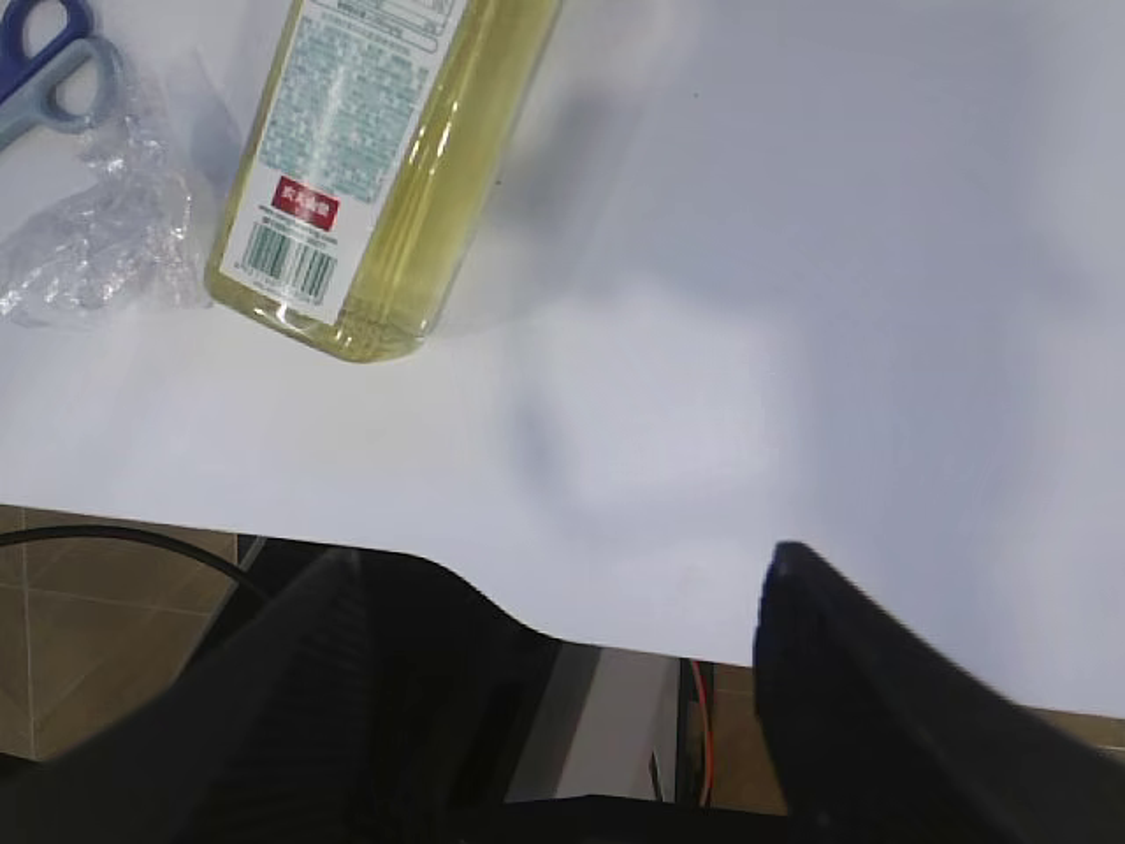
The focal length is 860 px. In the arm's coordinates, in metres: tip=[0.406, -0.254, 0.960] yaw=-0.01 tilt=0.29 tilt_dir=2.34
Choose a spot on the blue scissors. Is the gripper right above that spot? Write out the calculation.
Blue scissors: pixel (29, 78)
Where the gripper would land: (655, 354)
Offset right in the image ≈ -0.222 m
Offset up in the image ≈ 0.092 m
Image right, in the arm's axes = (cos(yaw), sin(yaw)) = (cos(-0.01), sin(-0.01)) = (1.000, -0.010)
Image up, in the arm's axes = (-sin(yaw), cos(yaw)) = (0.010, 1.000)
Move = offset right × image right + offset up × image up = -0.222 × (1.000, -0.010) + 0.092 × (0.010, 1.000) = (-0.221, 0.094) m
New position = tip + move = (0.406, -0.254) + (-0.221, 0.094) = (0.185, -0.160) m
Distance to move = √((-0.221)² + 0.094²) = 0.240 m
Lined up (within 0.02 m)? 0.240 ≥ 0.02, so no
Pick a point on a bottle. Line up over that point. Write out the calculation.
Bottle: pixel (392, 97)
Where the gripper would land: (655, 354)
Offset right in the image ≈ -0.066 m
Offset up in the image ≈ 0.076 m
Image right, in the arm's axes = (cos(yaw), sin(yaw)) = (cos(-0.01), sin(-0.01)) = (1.000, -0.010)
Image up, in the arm's axes = (-sin(yaw), cos(yaw)) = (0.010, 1.000)
Move = offset right × image right + offset up × image up = -0.066 × (1.000, -0.010) + 0.076 × (0.010, 1.000) = (-0.065, 0.077) m
New position = tip + move = (0.406, -0.254) + (-0.065, 0.077) = (0.341, -0.177) m
Distance to move = √((-0.065)² + 0.077²) = 0.101 m
Lined up before the move (within 0.02 m)? 0.101 ≥ 0.02, so no
